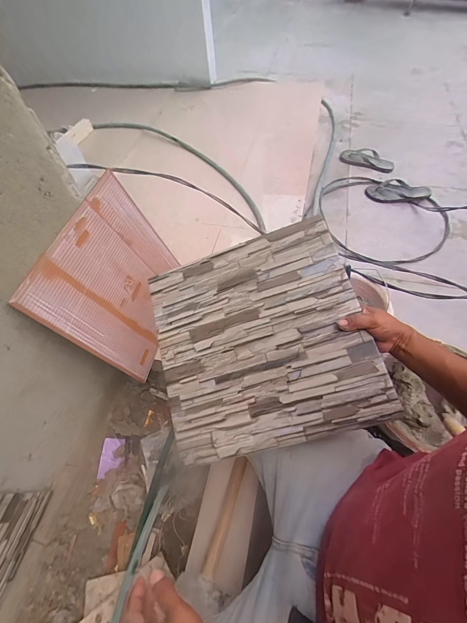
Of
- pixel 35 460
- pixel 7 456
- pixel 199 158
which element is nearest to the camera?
pixel 7 456

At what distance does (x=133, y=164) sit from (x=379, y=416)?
1493 millimetres

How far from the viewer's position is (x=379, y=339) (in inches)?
19.27

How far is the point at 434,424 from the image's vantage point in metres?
0.674

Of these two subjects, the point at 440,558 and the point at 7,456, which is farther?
the point at 7,456

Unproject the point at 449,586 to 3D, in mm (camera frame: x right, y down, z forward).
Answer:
(157, 200, 204)

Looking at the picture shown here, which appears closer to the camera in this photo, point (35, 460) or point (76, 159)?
point (35, 460)

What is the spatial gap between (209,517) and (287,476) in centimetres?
25.9

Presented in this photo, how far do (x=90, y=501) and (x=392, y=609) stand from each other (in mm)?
767

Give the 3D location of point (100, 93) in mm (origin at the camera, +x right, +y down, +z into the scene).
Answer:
(-749, -1227, 1580)

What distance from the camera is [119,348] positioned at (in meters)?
0.701

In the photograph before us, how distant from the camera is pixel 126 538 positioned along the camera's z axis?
720 millimetres

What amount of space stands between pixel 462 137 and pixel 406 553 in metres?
2.179

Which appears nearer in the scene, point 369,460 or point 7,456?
point 369,460

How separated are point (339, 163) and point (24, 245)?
1462 millimetres

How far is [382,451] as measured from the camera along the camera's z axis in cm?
48.2

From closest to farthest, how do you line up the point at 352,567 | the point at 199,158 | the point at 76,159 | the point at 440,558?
the point at 440,558 → the point at 352,567 → the point at 76,159 → the point at 199,158

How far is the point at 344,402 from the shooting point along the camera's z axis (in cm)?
47.1

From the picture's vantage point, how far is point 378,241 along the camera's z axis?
121.4 centimetres

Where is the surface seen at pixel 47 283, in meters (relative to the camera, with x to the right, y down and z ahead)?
(-0.360, -0.054, 0.543)

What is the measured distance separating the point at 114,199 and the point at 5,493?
2.157 feet

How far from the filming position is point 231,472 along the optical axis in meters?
0.700

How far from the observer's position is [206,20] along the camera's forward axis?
1560 mm
